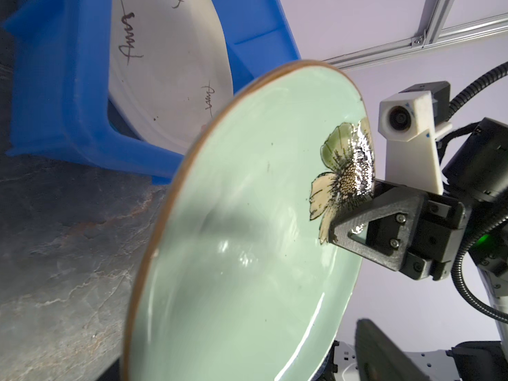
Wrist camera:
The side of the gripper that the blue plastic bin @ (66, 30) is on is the left.
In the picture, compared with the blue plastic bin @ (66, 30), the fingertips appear lower.
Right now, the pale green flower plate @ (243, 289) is 3 centimetres from the gripper tips.
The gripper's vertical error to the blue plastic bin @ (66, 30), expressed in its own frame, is 10 centimetres up.
